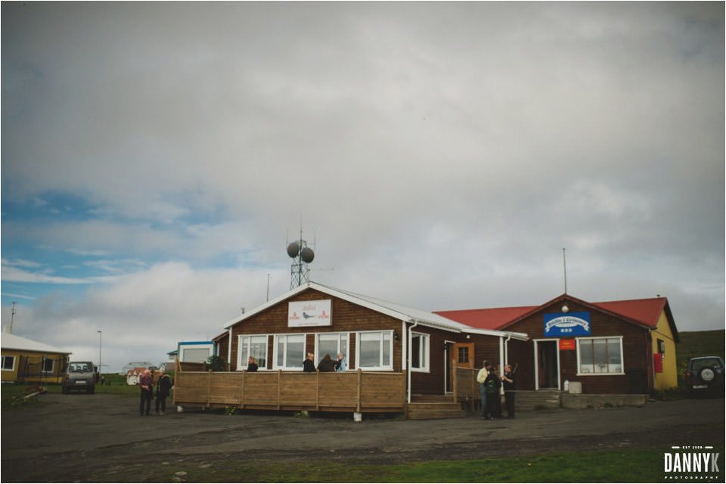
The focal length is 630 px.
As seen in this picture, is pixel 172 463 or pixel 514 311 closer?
pixel 172 463

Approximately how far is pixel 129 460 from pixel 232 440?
322 centimetres

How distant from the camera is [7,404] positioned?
80.3 feet

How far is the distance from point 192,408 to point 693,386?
20.6 metres

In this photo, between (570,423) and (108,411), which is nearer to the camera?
(570,423)

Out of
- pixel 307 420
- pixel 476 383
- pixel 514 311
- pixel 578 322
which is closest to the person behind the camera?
pixel 307 420

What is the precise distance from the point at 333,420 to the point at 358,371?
173cm

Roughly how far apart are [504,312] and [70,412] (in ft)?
74.6

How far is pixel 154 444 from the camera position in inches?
557

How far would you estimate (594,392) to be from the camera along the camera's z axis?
2797cm

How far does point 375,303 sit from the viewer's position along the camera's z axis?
24.6 m

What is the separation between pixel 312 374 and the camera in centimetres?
2134

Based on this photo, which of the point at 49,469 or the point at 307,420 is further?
the point at 307,420

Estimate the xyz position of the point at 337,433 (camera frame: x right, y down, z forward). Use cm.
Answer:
(-65, 490, 1598)

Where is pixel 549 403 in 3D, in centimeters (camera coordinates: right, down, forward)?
(728, 630, 2442)

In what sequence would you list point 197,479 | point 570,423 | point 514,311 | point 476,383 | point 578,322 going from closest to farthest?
1. point 197,479
2. point 570,423
3. point 476,383
4. point 578,322
5. point 514,311

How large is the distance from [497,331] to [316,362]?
812 cm

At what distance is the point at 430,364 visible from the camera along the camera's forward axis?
2466cm

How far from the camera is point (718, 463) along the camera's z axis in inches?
373

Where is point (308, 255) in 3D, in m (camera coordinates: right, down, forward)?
(-3.66, 0.93, 41.78)

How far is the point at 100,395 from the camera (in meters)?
32.9

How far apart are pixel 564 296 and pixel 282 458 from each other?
68.2 feet

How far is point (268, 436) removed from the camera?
15.5 meters
